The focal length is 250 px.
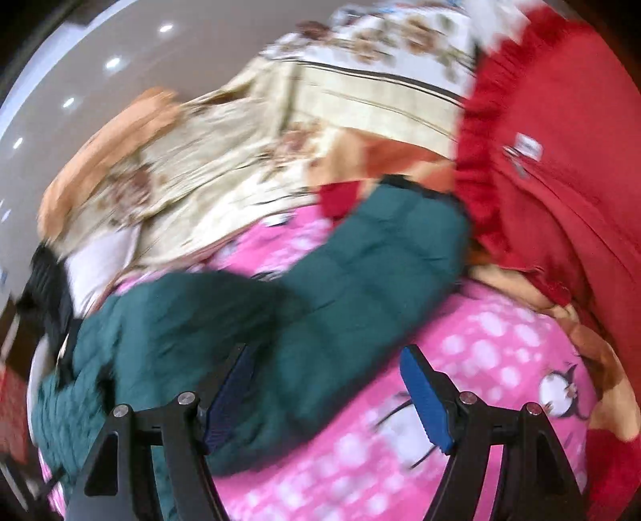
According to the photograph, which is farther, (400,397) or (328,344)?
(328,344)

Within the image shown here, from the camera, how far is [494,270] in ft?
0.57

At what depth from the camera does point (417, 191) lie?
0.646 ft

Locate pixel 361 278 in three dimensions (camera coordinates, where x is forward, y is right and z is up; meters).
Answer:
(0.191, 0.030, 0.005)

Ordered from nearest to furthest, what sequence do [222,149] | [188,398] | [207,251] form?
[188,398], [207,251], [222,149]

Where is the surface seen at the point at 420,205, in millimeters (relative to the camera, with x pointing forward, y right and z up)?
(190, 82, 67)

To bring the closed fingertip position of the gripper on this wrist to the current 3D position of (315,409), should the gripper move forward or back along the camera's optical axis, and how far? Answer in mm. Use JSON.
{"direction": "forward", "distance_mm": 21}

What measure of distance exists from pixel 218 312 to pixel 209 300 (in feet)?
0.03

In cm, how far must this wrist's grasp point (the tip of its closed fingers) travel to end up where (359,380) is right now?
4.5

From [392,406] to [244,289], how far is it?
5.37 inches

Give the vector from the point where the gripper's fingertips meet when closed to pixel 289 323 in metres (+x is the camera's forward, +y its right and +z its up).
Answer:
(0.061, -0.027, 0.007)

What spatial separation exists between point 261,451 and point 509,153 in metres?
0.30

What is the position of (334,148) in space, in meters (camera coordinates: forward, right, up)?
(0.318, 0.017, 0.197)

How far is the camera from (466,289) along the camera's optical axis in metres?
0.18

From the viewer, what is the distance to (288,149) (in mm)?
674

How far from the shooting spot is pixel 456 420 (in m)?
0.06

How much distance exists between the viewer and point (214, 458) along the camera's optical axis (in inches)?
4.99

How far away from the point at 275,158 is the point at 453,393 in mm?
773

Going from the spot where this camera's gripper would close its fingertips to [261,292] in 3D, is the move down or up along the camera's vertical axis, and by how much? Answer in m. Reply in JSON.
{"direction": "up", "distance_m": 0.031}

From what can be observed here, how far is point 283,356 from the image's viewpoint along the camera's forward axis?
0.17 metres

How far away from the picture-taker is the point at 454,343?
5.89 inches

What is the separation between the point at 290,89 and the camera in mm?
571

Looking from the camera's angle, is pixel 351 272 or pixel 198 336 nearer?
pixel 198 336

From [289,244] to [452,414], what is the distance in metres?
0.30

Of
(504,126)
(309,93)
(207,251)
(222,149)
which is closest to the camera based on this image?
(504,126)

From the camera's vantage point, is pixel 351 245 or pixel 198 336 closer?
pixel 198 336

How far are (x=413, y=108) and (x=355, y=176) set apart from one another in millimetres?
216
